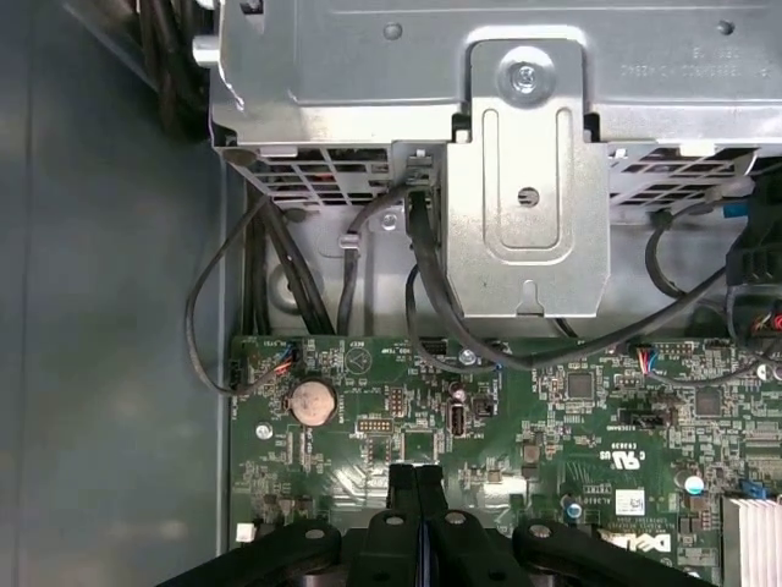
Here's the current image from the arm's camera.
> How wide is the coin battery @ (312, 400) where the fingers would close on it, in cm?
About 2.2 cm, judging by the image.
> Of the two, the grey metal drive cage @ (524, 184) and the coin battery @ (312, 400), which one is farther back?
I think the coin battery.
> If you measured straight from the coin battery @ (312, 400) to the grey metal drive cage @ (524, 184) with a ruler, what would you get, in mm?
About 133 mm.
